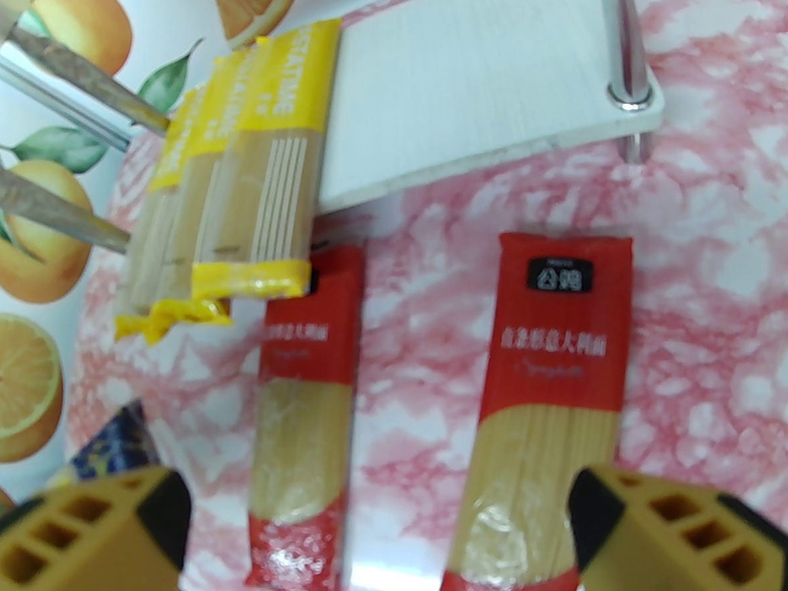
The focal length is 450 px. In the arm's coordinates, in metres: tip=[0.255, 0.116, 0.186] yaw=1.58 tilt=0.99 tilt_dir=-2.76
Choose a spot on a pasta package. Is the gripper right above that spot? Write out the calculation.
Pasta package: pixel (558, 345)
Going straight down, the gripper lands at: (529, 479)
Offset right in the image ~ 0.024 m
Offset up in the image ~ 0.073 m
Image right, in the arm's axes = (cos(yaw), sin(yaw)) = (cos(1.58), sin(1.58)) = (-0.009, 1.000)
Image up, in the arm's axes = (-sin(yaw), cos(yaw)) = (-1.000, -0.009)
Move = offset right * image right + offset up * image up = 0.024 * (-0.009, 1.000) + 0.073 * (-1.000, -0.009) = (-0.073, 0.023) m
New position = tip + move = (0.255, 0.116) + (-0.073, 0.023) = (0.182, 0.139) m
Length of the move = sqrt((-0.073)**2 + 0.023**2) = 0.077 m
Lined up (within 0.02 m)? 0.077 >= 0.02, so no
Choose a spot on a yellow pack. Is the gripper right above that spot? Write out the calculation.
Yellow pack: pixel (257, 253)
Going straight down, the gripper lands at: (529, 479)
Offset right in the image ~ -0.143 m
Offset up in the image ~ 0.143 m
Image right, in the arm's axes = (cos(yaw), sin(yaw)) = (cos(1.58), sin(1.58)) = (-0.009, 1.000)
Image up, in the arm's axes = (-sin(yaw), cos(yaw)) = (-1.000, -0.009)
Move = offset right * image right + offset up * image up = -0.143 * (-0.009, 1.000) + 0.143 * (-1.000, -0.009) = (-0.142, -0.144) m
New position = tip + move = (0.255, 0.116) + (-0.142, -0.144) = (0.113, -0.028) m
Length of the move = sqrt((-0.142)**2 + (-0.144)**2) = 0.202 m
Lined up (within 0.02 m)? 0.202 >= 0.02, so no
